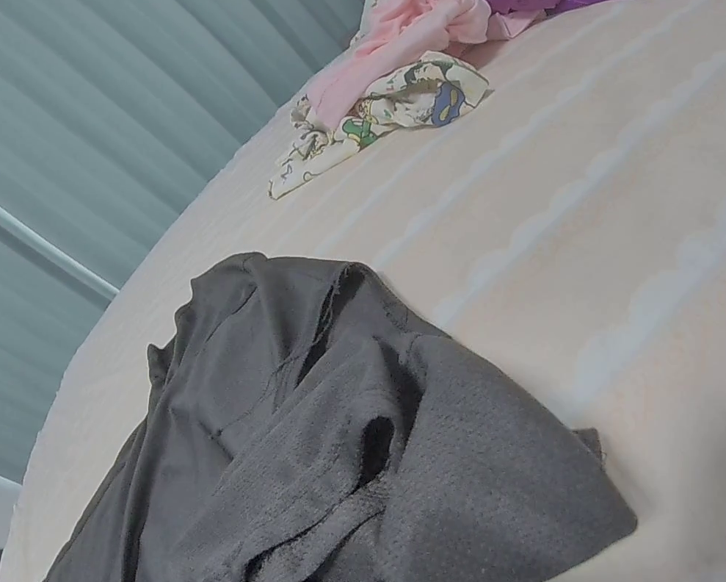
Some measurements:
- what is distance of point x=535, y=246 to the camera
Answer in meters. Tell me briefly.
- Looks like 0.169 metres.
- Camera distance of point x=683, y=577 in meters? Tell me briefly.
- Looks like 0.058 metres.
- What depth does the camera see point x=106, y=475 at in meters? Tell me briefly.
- About 0.336 metres from the camera.
